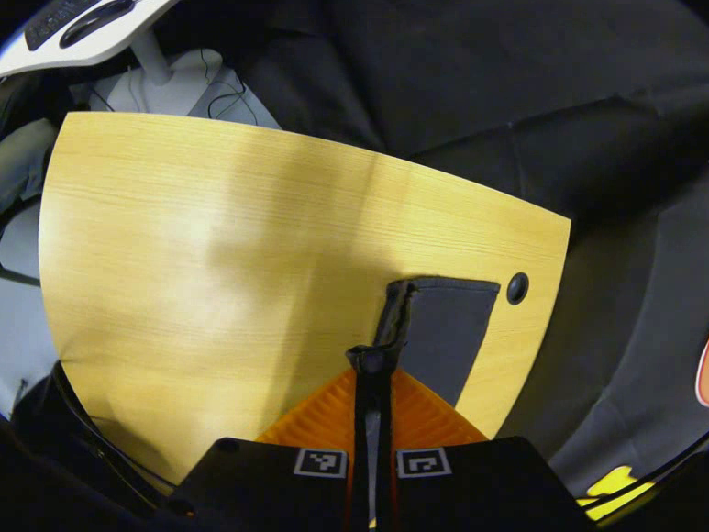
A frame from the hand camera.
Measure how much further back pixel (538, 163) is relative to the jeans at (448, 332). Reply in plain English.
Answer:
The distance from the camera to pixel (538, 163) exceeds that to the jeans at (448, 332) by 14.8 centimetres.
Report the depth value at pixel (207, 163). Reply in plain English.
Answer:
The camera is separated from pixel (207, 163) by 23.7 centimetres.
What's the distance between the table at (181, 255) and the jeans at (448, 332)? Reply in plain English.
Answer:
Between the table at (181, 255) and the jeans at (448, 332), the distance is 32.5 centimetres.
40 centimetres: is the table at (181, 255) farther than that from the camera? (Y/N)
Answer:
N
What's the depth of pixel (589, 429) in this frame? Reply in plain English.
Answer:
Measured from the camera, pixel (589, 429) is 28.9 centimetres away.
